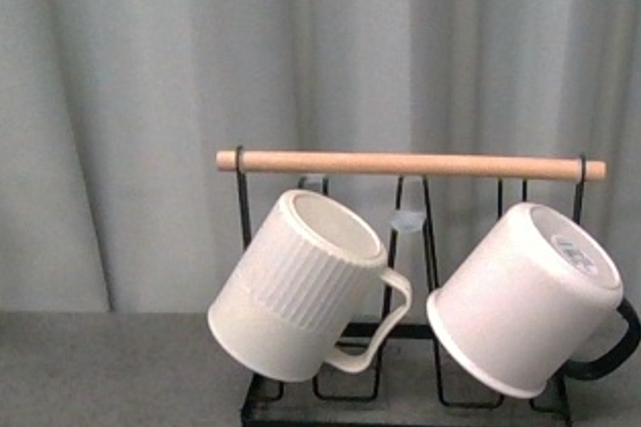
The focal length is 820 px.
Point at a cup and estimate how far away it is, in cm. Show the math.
Pixel: (309, 266)
Endpoints: (264, 375), (364, 221)
Size in pixels = sqrt((364 - 264)**2 + (375 - 221)**2) = 184 px
Real size ~ 11.6 cm
Distance from the camera = focal length * real size / size in pixels = 820 * 11.6 / 184 = 51.7 cm
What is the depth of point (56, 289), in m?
0.699
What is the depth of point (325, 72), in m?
0.620
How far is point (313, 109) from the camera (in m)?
0.639
